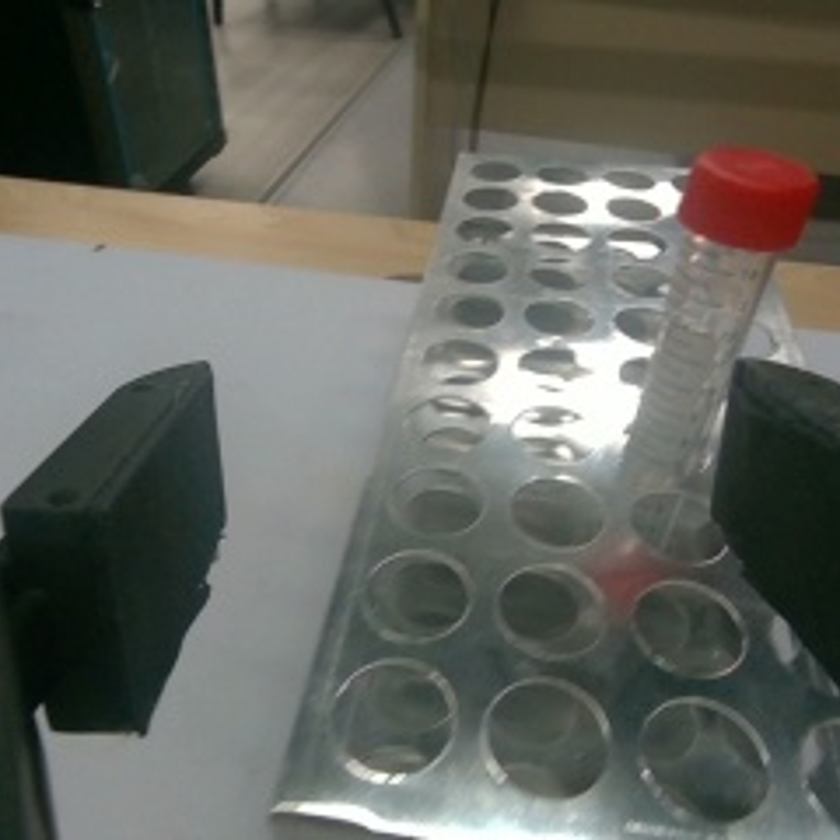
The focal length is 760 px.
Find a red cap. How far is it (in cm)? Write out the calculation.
Pixel: (754, 190)
Edges: (692, 180), (805, 217)
Apparent size = √((805 - 692)² + (217 - 180)²) = 119 px
True size ≈ 1.9 cm
Distance = focal length · true size / apparent size = 760 · 1.9 / 119 = 12.1 cm
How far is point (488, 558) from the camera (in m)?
0.14
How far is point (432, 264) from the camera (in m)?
0.23
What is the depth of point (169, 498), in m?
0.08
